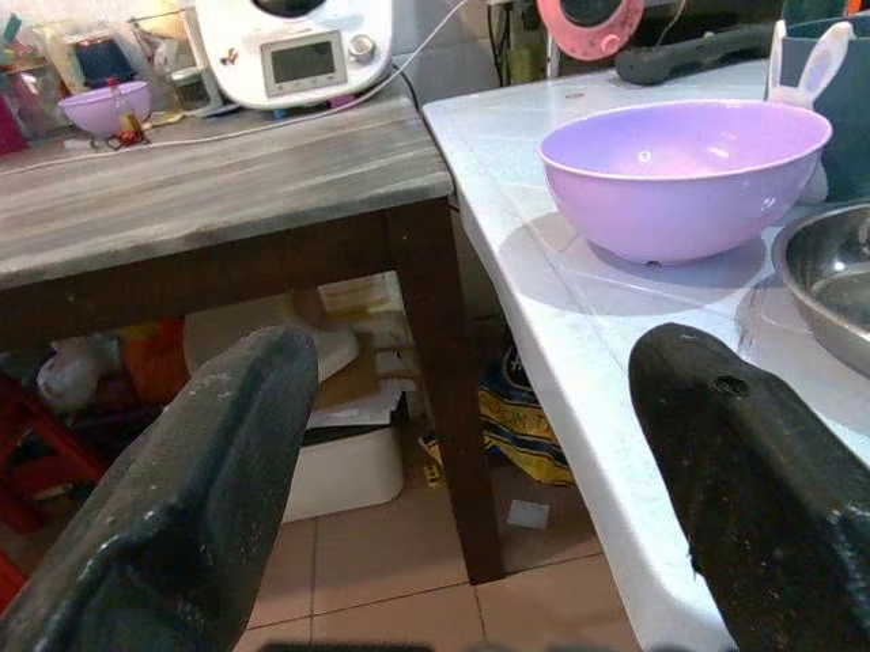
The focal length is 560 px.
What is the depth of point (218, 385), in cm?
7.1
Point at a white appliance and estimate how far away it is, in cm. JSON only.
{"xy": [279, 53], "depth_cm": 78.0}
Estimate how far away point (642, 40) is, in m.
0.770
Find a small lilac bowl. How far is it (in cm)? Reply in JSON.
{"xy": [674, 182], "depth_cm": 23.8}
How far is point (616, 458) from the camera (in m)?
0.195
